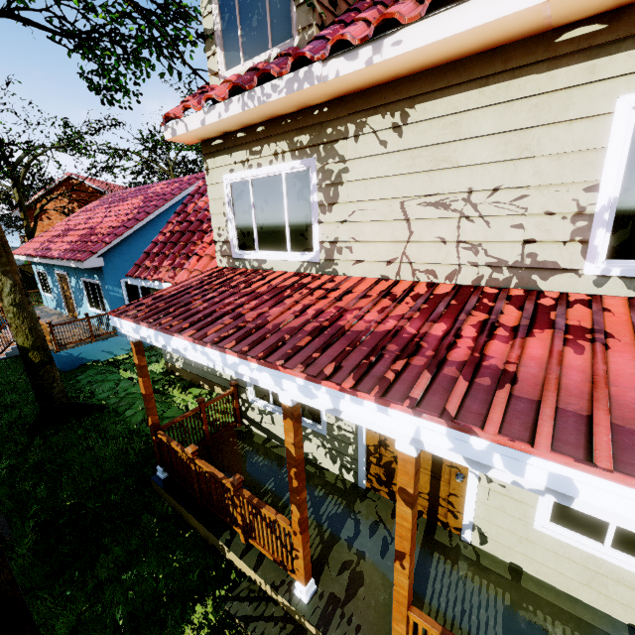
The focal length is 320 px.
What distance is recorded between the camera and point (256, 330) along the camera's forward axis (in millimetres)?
3410

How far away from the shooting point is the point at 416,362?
2.45 metres

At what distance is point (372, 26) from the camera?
2947mm

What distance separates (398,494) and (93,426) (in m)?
8.36

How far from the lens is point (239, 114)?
4305mm

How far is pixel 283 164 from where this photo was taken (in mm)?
4605

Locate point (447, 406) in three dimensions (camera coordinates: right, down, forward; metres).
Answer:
(0.81, 0.55, 1.97)

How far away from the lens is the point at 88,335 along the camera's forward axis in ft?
38.1

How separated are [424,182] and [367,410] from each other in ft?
8.68

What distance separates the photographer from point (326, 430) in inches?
216

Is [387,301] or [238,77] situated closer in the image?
[387,301]

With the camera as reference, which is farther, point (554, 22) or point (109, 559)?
point (109, 559)

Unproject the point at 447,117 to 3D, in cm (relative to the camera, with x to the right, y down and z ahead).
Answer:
(133, -204, 323)

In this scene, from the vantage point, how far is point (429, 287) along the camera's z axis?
11.9ft

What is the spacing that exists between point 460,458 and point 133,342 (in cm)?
484

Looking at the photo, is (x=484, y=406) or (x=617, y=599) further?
(x=617, y=599)

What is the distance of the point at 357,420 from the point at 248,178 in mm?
4330

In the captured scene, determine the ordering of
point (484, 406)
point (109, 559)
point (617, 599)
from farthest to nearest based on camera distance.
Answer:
point (109, 559), point (617, 599), point (484, 406)

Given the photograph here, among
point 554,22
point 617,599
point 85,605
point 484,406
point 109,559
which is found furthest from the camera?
point 109,559

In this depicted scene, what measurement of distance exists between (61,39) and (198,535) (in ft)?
31.7

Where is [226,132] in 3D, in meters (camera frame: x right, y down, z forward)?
(-1.46, -2.97, 5.10)

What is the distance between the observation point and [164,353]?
420 inches

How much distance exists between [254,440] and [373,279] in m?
4.39
